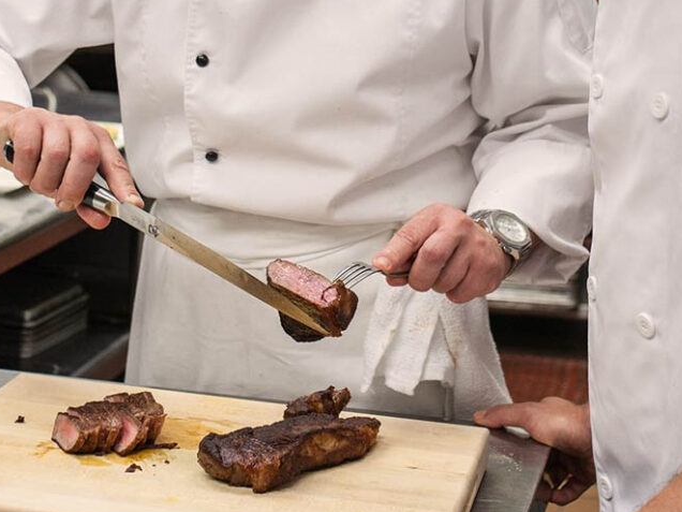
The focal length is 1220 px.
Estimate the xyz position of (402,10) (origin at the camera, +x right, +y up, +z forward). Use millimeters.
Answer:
(88, 352, 1742)

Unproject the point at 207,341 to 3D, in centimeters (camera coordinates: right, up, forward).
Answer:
(-22, -14, 197)

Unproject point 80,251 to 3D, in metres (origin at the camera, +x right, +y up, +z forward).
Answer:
(-0.77, 0.01, 3.59)

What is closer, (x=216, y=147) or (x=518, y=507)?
(x=518, y=507)

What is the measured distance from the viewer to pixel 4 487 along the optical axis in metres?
1.34

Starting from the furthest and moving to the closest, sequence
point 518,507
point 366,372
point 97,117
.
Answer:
point 97,117, point 366,372, point 518,507

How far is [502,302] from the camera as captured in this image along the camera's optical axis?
15.8ft

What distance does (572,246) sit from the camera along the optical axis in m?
1.76

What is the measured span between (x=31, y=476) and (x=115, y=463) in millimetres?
100

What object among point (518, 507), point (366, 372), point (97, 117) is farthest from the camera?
point (97, 117)

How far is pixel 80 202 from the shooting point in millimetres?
1585

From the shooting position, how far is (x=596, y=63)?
1.49 m

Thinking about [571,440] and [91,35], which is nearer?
[571,440]

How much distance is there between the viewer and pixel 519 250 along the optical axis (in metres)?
1.68

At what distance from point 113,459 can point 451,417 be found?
2.03 feet

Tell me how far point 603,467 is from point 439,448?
0.76 ft

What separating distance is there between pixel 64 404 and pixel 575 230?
776mm

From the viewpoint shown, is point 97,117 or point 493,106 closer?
point 493,106

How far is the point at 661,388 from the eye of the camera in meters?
1.42

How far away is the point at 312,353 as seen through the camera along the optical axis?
6.26 ft

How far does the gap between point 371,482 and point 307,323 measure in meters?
0.25

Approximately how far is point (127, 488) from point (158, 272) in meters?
0.73

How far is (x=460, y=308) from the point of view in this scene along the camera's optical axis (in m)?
1.82
